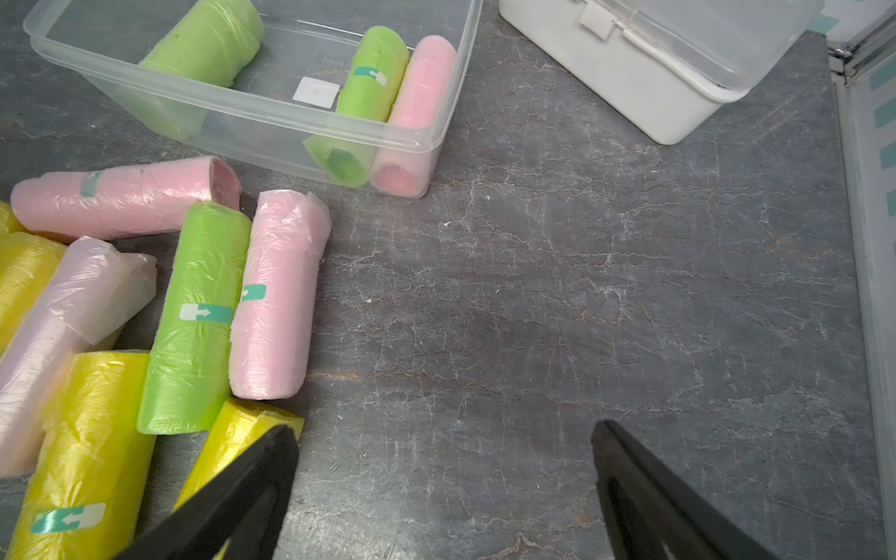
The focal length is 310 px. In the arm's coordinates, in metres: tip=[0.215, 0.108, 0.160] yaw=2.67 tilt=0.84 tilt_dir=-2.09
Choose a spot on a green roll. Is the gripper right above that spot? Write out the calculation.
Green roll: at (188, 388)
Spot straight below the gripper: (431, 422)
Error right in the picture: about -0.154 m
Error up in the picture: about 0.019 m
Picture right, in the arm's axes = (cos(yaw), sin(yaw)) = (cos(2.67), sin(2.67)) = (-0.891, 0.454)
Picture up, in the arm's axes = (-sin(yaw), cos(yaw)) = (-0.454, -0.891)
Move = error right * picture right + error up * picture up = -0.154 * (-0.891, 0.454) + 0.019 * (-0.454, -0.891) = (0.129, -0.087) m
Target = tip + move = (0.215, 0.108) + (0.129, -0.087) = (0.344, 0.021) m
Distance to move = sqrt(0.129^2 + (-0.087)^2) = 0.156 m
Lined up (within 0.02 m)? 0.156 >= 0.02, so no
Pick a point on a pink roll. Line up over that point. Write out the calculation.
Pink roll: at (290, 224)
Spot straight below the gripper: (431, 422)
Error right in the picture: about -0.107 m
Error up in the picture: about 0.125 m
Picture right, in the arm's axes = (cos(yaw), sin(yaw)) = (cos(2.67), sin(2.67)) = (-0.891, 0.454)
Picture up, in the arm's axes = (-sin(yaw), cos(yaw)) = (-0.454, -0.891)
Move = error right * picture right + error up * picture up = -0.107 * (-0.891, 0.454) + 0.125 * (-0.454, -0.891) = (0.039, -0.160) m
Target = tip + move = (0.215, 0.108) + (0.039, -0.160) = (0.254, -0.052) m
Distance to move = sqrt(0.039^2 + (-0.160)^2) = 0.165 m
Already lined up (within 0.02 m)? 0.165 >= 0.02, so no
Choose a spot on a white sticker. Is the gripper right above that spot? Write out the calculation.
White sticker: at (315, 92)
Spot straight below the gripper: (431, 422)
Error right in the picture: about -0.128 m
Error up in the picture: about 0.291 m
Picture right, in the arm's axes = (cos(yaw), sin(yaw)) = (cos(2.67), sin(2.67)) = (-0.891, 0.454)
Picture up, in the arm's axes = (-sin(yaw), cos(yaw)) = (-0.454, -0.891)
Move = error right * picture right + error up * picture up = -0.128 * (-0.891, 0.454) + 0.291 * (-0.454, -0.891) = (-0.018, -0.317) m
Target = tip + move = (0.215, 0.108) + (-0.018, -0.317) = (0.197, -0.209) m
Distance to move = sqrt((-0.018)^2 + (-0.317)^2) = 0.318 m
Lined up (within 0.02 m)? 0.318 >= 0.02, so no
